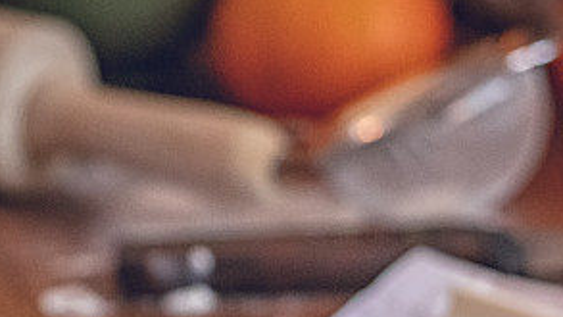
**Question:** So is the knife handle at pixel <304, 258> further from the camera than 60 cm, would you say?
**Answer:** Yes.

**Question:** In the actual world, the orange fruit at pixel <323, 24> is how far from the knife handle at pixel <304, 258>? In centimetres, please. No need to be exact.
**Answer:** 12 cm.

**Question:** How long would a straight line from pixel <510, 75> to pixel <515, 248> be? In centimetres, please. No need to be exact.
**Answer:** 9 cm.

